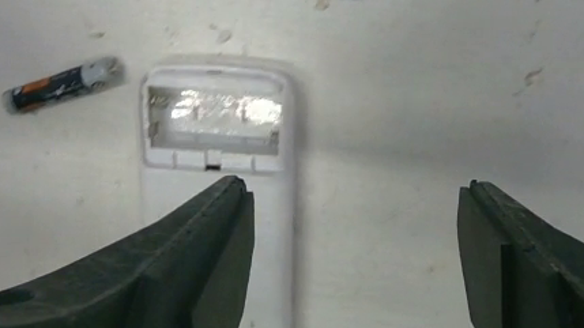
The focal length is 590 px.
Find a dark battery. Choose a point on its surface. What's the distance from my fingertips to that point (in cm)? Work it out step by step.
Where the fingertips would meet: pixel (354, 188), depth ≈ 14.9 cm
Dark battery: pixel (100, 75), depth ≈ 20.5 cm
Forward = object depth - fingertip depth = 20.5 - 14.9 = 5.6 cm
Right of the fingertips ≈ -9.0 cm
Down from the fingertips ≈ -3.2 cm
Straight-line distance = sqrt(forward^2 + right^2 + down^2) = sqrt(5.6^2 + (-9.0)^2 + (-3.2)^2) = 11.1 cm
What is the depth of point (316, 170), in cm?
22.0
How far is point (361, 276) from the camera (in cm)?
23.0
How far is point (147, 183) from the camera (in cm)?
20.7
